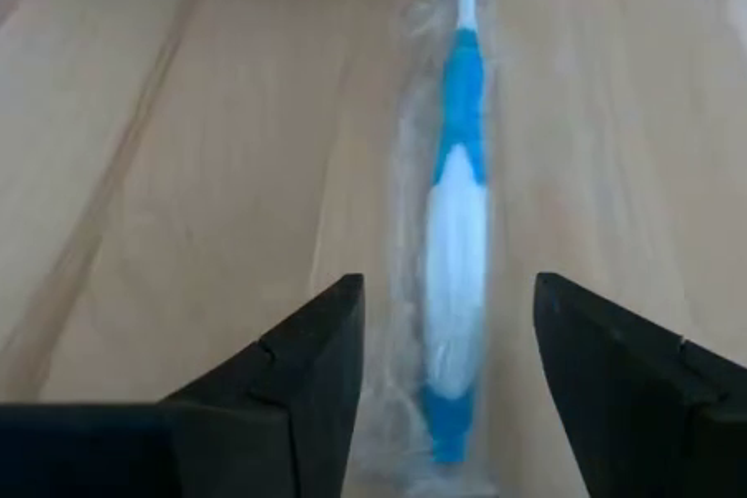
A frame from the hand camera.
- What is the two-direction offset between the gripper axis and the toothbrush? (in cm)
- 0.3 cm to the right, then 0.9 cm down.
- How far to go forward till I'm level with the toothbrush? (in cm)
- Approx. 0.7 cm.
